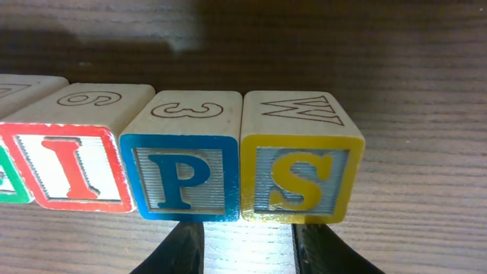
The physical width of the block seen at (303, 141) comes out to 1.2 inches.
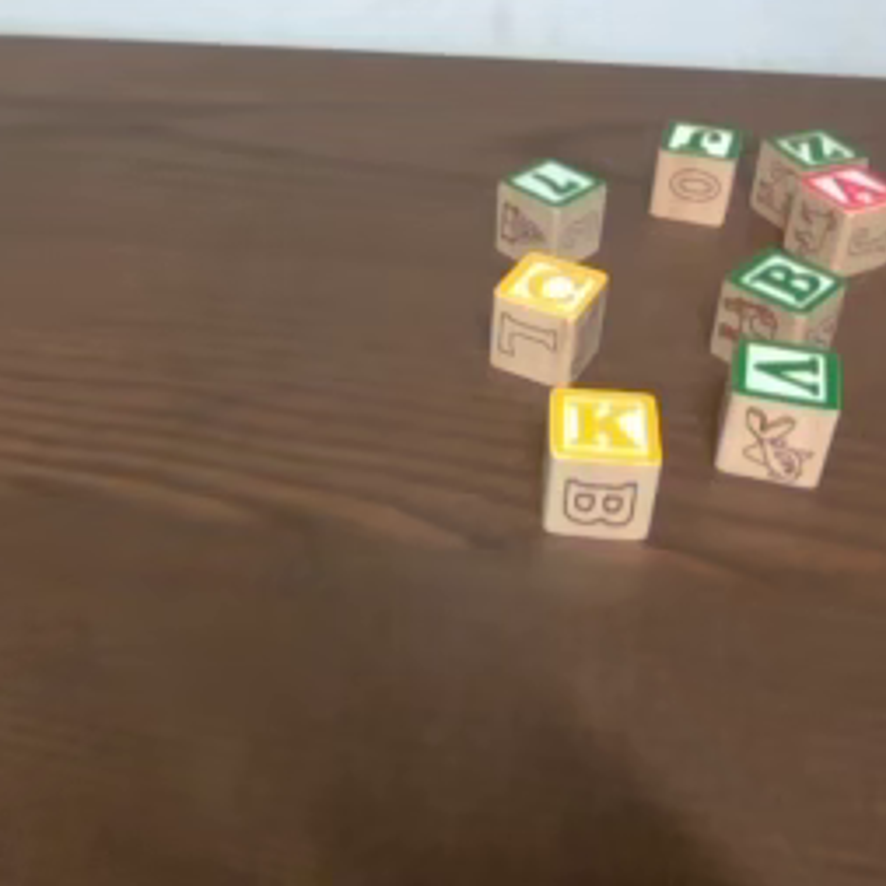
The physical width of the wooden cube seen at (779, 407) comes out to 1.2 inches.
